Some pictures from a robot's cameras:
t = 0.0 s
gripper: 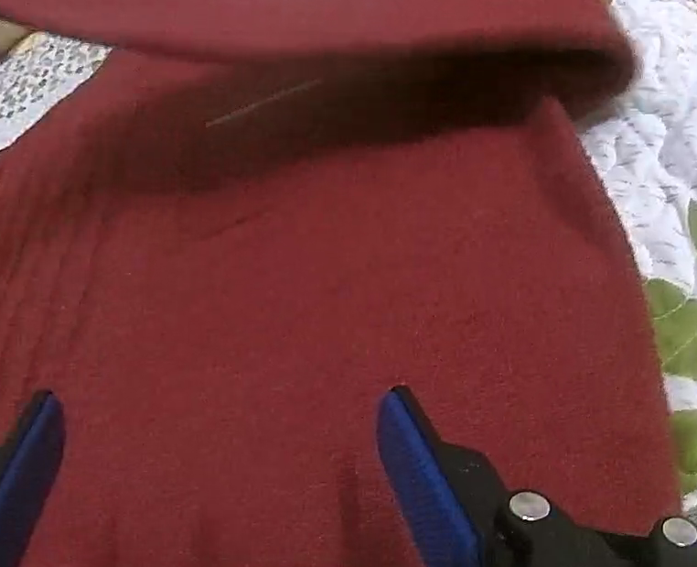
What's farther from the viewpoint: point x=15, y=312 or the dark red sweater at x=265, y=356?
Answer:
point x=15, y=312
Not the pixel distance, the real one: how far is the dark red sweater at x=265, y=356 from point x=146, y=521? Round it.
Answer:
8 centimeters
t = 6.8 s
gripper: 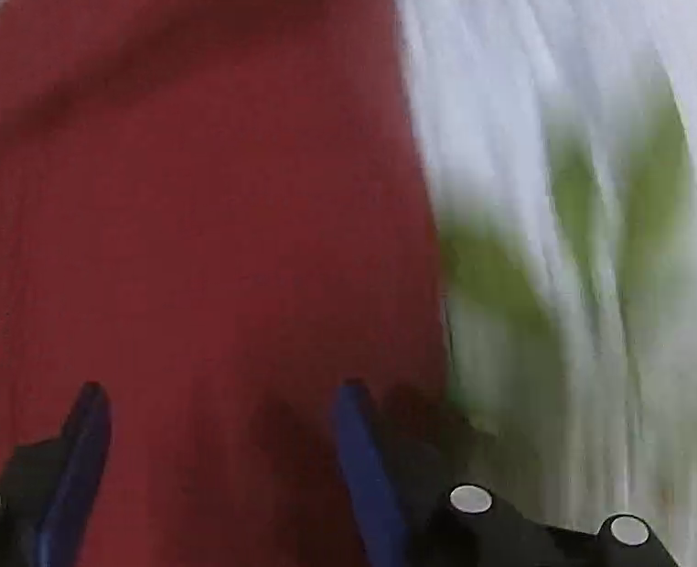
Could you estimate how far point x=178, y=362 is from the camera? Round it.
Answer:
19 centimeters
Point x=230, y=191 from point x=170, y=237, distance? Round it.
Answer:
3 centimeters
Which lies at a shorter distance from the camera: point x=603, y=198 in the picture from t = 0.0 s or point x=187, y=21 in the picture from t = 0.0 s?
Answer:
point x=603, y=198 in the picture from t = 0.0 s
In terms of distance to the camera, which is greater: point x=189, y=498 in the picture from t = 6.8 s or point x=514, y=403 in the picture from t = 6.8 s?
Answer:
point x=189, y=498 in the picture from t = 6.8 s
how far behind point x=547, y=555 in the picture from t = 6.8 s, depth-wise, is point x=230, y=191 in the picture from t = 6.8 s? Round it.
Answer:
11 centimeters
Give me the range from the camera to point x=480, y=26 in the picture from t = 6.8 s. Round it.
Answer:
14 centimeters
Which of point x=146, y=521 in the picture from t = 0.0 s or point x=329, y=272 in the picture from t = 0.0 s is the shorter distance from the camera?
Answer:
point x=146, y=521 in the picture from t = 0.0 s
